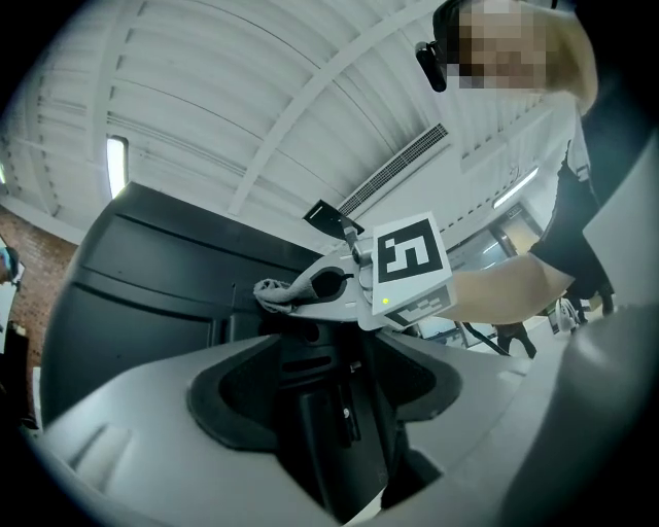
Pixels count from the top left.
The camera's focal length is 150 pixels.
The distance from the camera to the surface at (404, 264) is 0.117 metres.
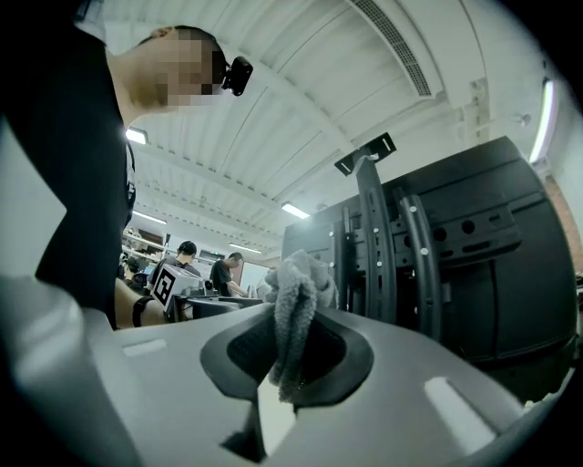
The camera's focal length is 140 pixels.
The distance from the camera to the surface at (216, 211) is 3.414 metres.
